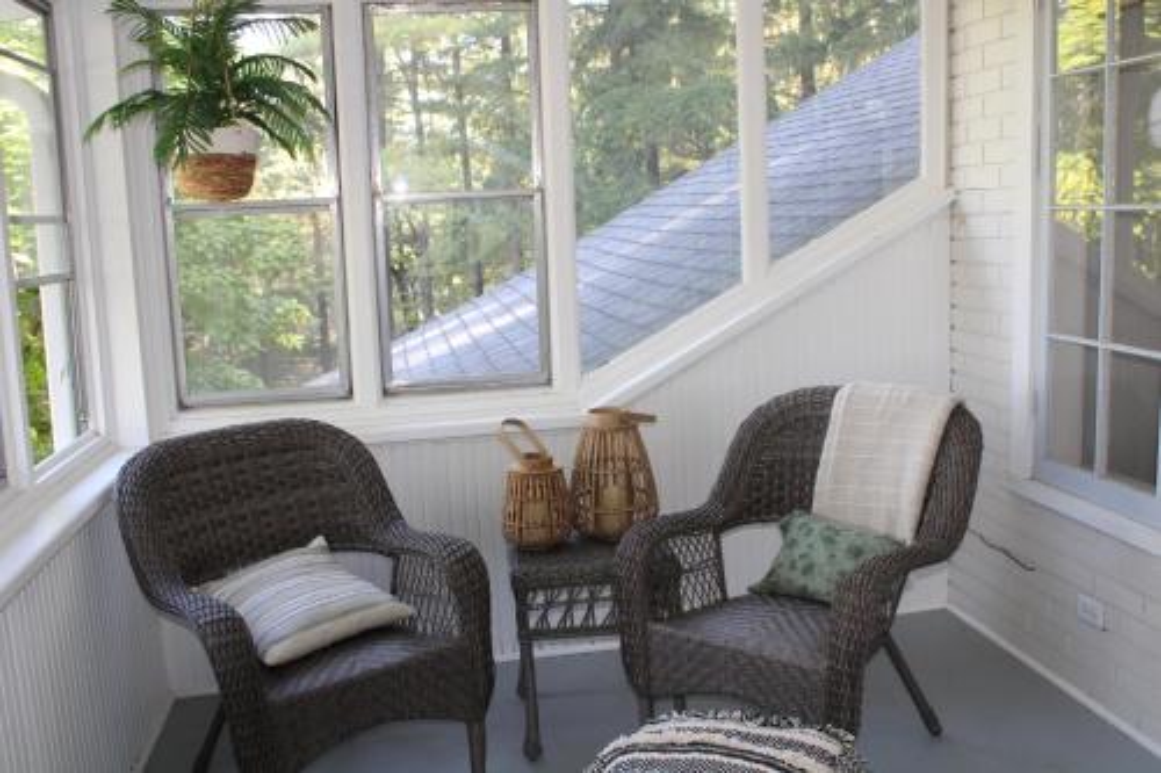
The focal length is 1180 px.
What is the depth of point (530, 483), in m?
3.340
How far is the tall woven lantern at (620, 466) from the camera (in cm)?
339.8
